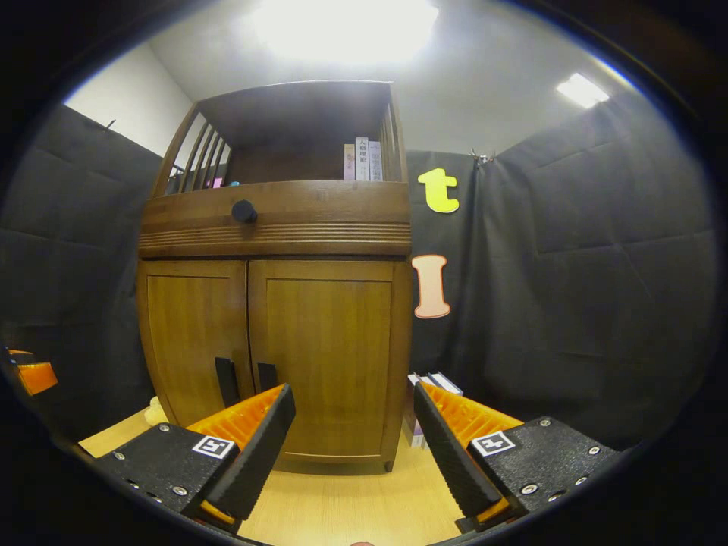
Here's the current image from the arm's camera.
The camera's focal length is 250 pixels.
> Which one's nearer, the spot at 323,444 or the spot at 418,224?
the spot at 323,444
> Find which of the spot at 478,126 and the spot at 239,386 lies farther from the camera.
the spot at 478,126
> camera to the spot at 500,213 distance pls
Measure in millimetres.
830 mm
